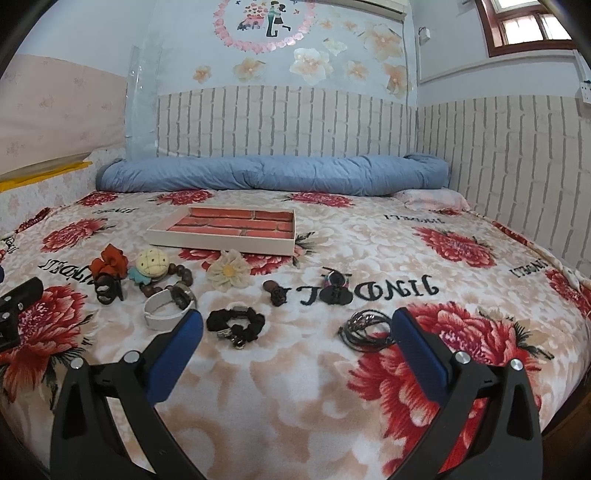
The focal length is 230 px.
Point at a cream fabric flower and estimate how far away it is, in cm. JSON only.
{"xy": [229, 274], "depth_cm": 34.0}
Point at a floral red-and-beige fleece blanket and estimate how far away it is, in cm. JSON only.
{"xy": [295, 387], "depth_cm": 17.5}
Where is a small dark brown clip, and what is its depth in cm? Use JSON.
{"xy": [275, 291], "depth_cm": 30.3}
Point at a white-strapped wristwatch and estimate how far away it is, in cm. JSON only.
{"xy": [166, 306], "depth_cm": 27.2}
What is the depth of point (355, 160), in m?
1.12
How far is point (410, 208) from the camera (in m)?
0.93
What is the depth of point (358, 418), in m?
0.14
